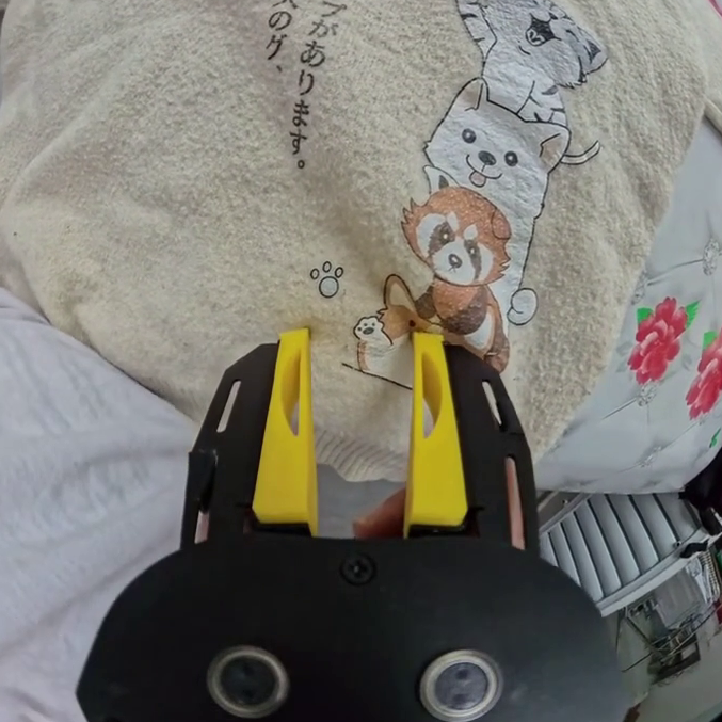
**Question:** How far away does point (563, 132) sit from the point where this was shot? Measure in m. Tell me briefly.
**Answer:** The camera depth at point (563, 132) is 0.11 m.

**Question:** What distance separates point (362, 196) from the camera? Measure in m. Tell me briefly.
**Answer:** Point (362, 196) is at a depth of 0.13 m.

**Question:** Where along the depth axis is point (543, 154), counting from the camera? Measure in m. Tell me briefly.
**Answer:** The distance between the lens and point (543, 154) is 0.12 m.

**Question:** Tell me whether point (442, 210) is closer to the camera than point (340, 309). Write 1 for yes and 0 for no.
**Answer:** 1

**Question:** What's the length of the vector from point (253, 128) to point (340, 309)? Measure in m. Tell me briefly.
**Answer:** The distance from point (253, 128) to point (340, 309) is 0.11 m.

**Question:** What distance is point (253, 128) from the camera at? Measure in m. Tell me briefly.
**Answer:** The picture puts point (253, 128) at a depth of 0.12 m.

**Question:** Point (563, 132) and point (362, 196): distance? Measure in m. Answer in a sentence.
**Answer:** A straight line from point (563, 132) to point (362, 196) would be 0.12 m long.

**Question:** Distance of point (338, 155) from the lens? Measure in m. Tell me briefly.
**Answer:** Point (338, 155) sits 0.12 m from the camera.

